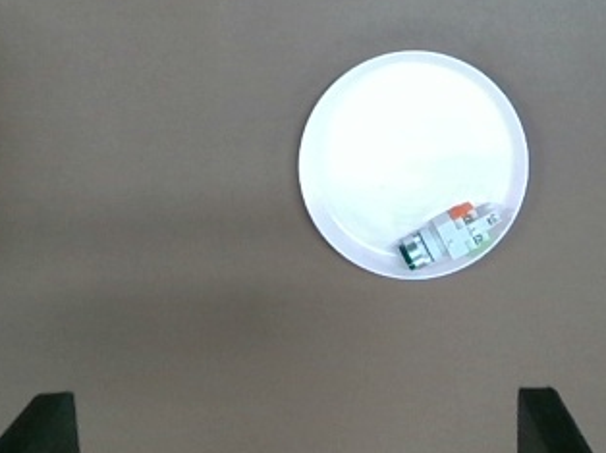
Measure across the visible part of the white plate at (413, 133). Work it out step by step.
Real span ≈ 18.2 cm
Opposite edges: (413, 51), (413, 278)
Apparent span = 278 - 51 = 227 px
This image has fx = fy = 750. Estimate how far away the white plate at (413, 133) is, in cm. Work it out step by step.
Distance = focal length * real span / apparent span = 750 * 18.2 / 227 = 60.1 cm
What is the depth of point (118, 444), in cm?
63.1
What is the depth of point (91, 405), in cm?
62.9
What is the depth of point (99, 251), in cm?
62.2
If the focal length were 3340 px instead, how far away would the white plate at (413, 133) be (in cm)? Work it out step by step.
Distance = focal length * real span / apparent span = 3340 * 18.2 / 227 = 267.8 cm
